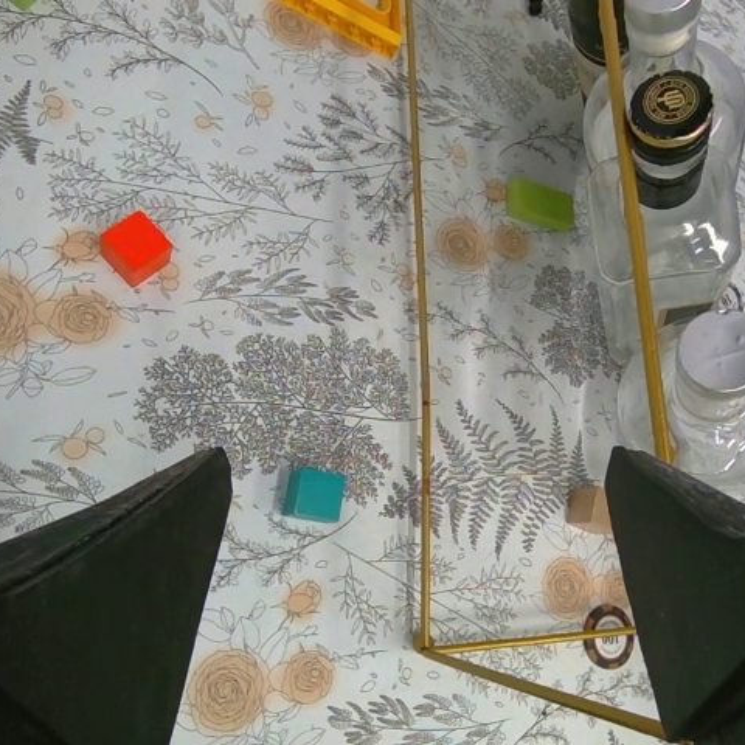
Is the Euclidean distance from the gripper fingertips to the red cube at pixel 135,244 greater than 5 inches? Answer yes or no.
Yes
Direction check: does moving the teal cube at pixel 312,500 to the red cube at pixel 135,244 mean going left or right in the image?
Left
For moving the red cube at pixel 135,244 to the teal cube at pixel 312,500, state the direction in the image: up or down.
Down
